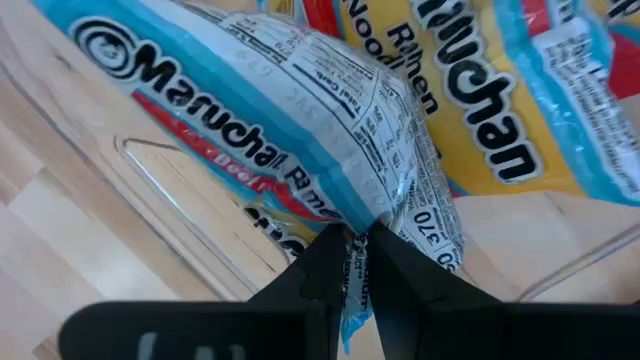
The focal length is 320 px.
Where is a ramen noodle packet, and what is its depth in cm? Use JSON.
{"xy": [290, 113], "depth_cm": 8.0}
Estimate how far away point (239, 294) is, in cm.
21.5
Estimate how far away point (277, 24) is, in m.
0.09
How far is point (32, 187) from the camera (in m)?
0.21
